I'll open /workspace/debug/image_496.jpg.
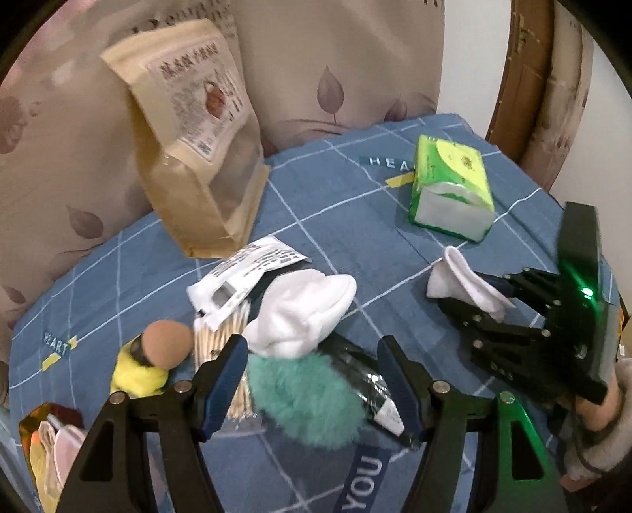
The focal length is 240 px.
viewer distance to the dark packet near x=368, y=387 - 161 mm
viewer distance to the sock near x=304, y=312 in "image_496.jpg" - 145 mm
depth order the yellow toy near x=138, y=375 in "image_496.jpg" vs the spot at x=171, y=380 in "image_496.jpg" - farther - the spot at x=171, y=380 in "image_496.jpg"
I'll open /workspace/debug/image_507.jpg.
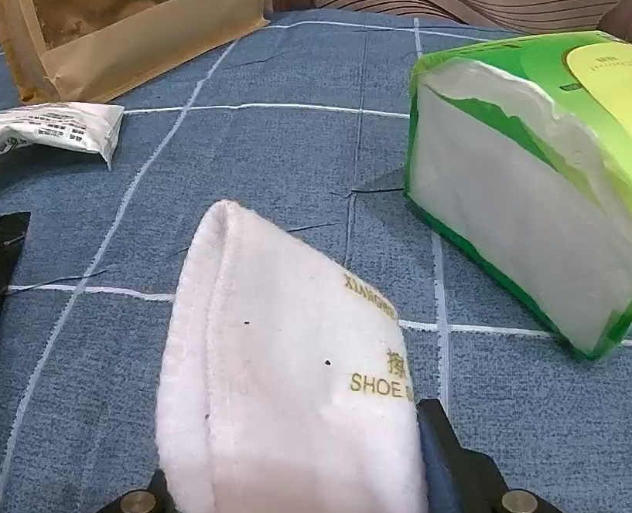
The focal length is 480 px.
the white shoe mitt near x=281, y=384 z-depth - 87 mm
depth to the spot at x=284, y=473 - 77 mm
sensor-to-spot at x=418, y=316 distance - 147 mm
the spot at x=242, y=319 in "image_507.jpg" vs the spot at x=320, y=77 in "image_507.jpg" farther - the spot at x=320, y=77 in "image_507.jpg"
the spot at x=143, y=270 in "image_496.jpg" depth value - 260 mm
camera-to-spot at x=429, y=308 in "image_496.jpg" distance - 205 mm
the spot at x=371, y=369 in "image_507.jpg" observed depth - 101 mm
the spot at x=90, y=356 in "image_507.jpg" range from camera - 137 mm
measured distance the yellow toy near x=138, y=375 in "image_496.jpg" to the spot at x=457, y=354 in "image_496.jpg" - 278 mm
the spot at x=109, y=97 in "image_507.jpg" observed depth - 249 mm
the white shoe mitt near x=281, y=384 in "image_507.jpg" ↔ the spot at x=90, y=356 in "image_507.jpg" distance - 83 mm
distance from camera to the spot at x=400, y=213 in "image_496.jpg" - 272 mm
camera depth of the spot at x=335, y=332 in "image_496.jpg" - 202 mm
